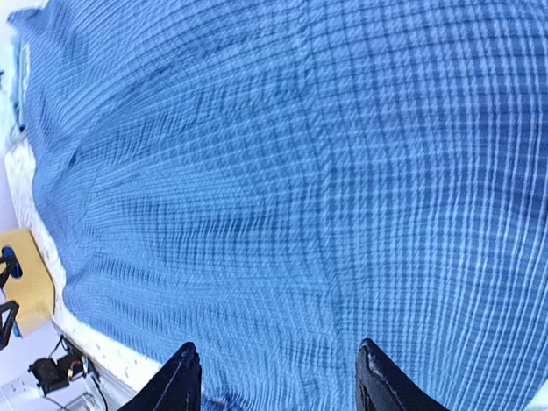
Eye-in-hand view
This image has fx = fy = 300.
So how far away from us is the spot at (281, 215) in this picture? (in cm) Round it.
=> 16 cm from the camera.
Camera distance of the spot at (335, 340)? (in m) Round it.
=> It's roughly 0.18 m from the lens.
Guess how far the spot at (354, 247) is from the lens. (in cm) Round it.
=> Maybe 15 cm.
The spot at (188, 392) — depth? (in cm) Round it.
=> Depth: 8 cm.
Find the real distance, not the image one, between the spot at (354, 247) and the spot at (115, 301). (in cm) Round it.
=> Just about 31 cm.
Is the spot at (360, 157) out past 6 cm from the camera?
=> yes
